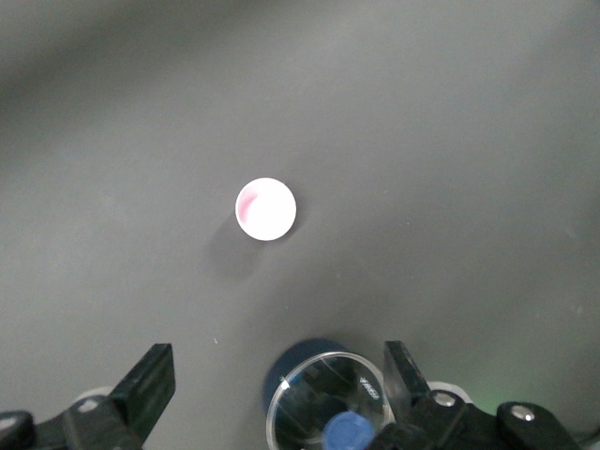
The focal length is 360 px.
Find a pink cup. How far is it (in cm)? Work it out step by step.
Location: (265, 207)
Edges: (243, 231), (287, 187)
Apparent size = sqrt((287 - 243)^2 + (231 - 187)^2) = 62 px
Real size ≈ 8.6 cm
Depth = focal length * real size / apparent size = 360 * 8.6 / 62 = 49.9 cm
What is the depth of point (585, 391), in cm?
69.3
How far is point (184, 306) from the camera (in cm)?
49.8
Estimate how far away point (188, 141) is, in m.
0.505
